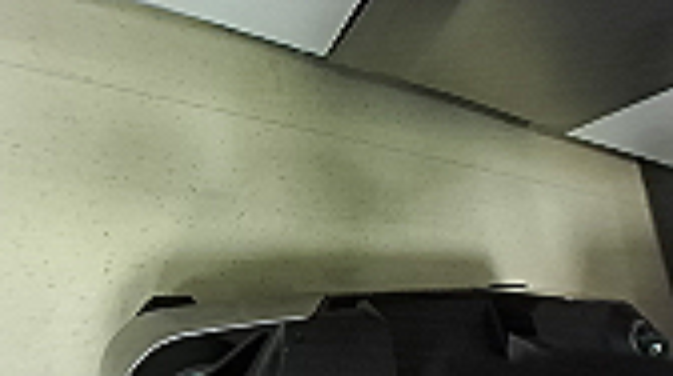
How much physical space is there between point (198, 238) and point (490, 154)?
0.70 m

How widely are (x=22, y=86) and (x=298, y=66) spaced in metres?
0.44

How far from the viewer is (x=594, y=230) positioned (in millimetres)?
982

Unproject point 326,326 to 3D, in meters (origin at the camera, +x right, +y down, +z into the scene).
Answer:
(-0.009, 0.124, 0.327)

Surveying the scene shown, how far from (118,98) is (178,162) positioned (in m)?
0.14

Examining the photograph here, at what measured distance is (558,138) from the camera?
3.384 feet

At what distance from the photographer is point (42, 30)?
0.56 m

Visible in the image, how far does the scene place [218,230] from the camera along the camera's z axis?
1.896ft

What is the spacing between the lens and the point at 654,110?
771mm

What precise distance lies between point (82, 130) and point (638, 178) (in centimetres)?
147.1

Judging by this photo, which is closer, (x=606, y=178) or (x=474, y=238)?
(x=474, y=238)

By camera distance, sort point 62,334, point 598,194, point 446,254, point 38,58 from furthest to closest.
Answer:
point 598,194 → point 446,254 → point 38,58 → point 62,334

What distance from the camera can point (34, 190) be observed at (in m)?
0.50

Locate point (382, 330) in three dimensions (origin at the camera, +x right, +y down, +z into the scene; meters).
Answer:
(0.044, 0.135, 0.345)

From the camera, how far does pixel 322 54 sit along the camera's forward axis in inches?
25.10

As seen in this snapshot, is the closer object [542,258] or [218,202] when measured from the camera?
[218,202]

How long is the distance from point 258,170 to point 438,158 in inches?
16.10

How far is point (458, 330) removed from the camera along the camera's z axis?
428mm

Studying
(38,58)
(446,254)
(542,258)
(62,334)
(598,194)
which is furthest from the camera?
(598,194)

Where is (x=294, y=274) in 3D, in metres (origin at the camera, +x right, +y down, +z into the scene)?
(-0.069, 0.144, 0.609)

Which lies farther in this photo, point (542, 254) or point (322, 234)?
point (542, 254)

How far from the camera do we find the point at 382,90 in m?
0.80

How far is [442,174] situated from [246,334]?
61.7cm
